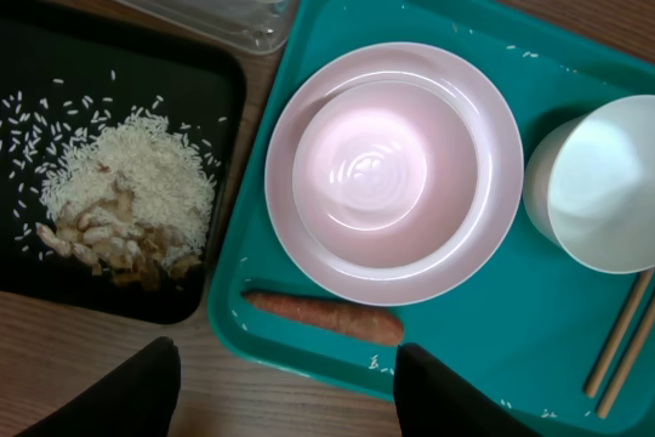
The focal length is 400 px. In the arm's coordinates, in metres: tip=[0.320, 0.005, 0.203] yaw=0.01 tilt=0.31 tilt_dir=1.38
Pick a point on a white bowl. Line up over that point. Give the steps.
White bowl: pixel (601, 165)
Going straight down, the gripper lands at: (270, 227)
Error right in the image ≈ 0.256 m
Error up in the image ≈ 0.046 m
Image right, in the arm's axes = (cos(yaw), sin(yaw)) = (cos(0.01), sin(0.01)) = (1.000, 0.010)
Image up, in the arm's axes = (-sin(yaw), cos(yaw)) = (-0.010, 1.000)
Move = error right × image right + error up × image up = 0.256 × (1.000, 0.010) + 0.046 × (-0.010, 1.000) = (0.256, 0.049) m
Goal = tip + move = (0.320, 0.005) + (0.256, 0.049) = (0.576, 0.054) m
Distance to move = √(0.256² + 0.049²) = 0.261 m
Lined up already (within 0.02 m)? 0.261 ≥ 0.02, so no
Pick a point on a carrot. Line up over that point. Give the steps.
Carrot: pixel (366, 323)
Going straight down, the gripper lands at: (270, 227)
Error right in the image ≈ 0.071 m
Error up in the image ≈ -0.072 m
Image right, in the arm's axes = (cos(yaw), sin(yaw)) = (cos(0.01), sin(0.01)) = (1.000, 0.010)
Image up, in the arm's axes = (-sin(yaw), cos(yaw)) = (-0.010, 1.000)
Move = error right × image right + error up × image up = 0.071 × (1.000, 0.010) + (-0.072) × (-0.010, 1.000) = (0.072, -0.071) m
Goal = tip + move = (0.320, 0.005) + (0.072, -0.071) = (0.392, -0.066) m
Distance to move = √(0.072² + (-0.071)²) = 0.101 m
Lined up already (within 0.02 m)? 0.101 ≥ 0.02, so no
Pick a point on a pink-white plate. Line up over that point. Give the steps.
Pink-white plate: pixel (410, 225)
Going straight down, the gripper lands at: (270, 227)
Error right in the image ≈ 0.104 m
Error up in the image ≈ 0.001 m
Image right, in the arm's axes = (cos(yaw), sin(yaw)) = (cos(0.01), sin(0.01)) = (1.000, 0.010)
Image up, in the arm's axes = (-sin(yaw), cos(yaw)) = (-0.010, 1.000)
Move = error right × image right + error up × image up = 0.104 × (1.000, 0.010) + 0.001 × (-0.010, 1.000) = (0.104, 0.002) m
Goal = tip + move = (0.320, 0.005) + (0.104, 0.002) = (0.424, 0.007) m
Distance to move = √(0.104² + 0.002²) = 0.104 m
Lined up already (within 0.02 m)? 0.104 ≥ 0.02, so no
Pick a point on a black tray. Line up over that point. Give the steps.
Black tray: pixel (46, 43)
Going straight down, the gripper lands at: (270, 227)
Error right in the image ≈ -0.156 m
Error up in the image ≈ 0.127 m
Image right, in the arm's axes = (cos(yaw), sin(yaw)) = (cos(0.01), sin(0.01)) = (1.000, 0.010)
Image up, in the arm's axes = (-sin(yaw), cos(yaw)) = (-0.010, 1.000)
Move = error right × image right + error up × image up = -0.156 × (1.000, 0.010) + 0.127 × (-0.010, 1.000) = (-0.157, 0.125) m
Goal = tip + move = (0.320, 0.005) + (-0.157, 0.125) = (0.163, 0.130) m
Distance to move = √((-0.157)² + 0.125²) = 0.201 m
Lined up already (within 0.02 m)? 0.201 ≥ 0.02, so no
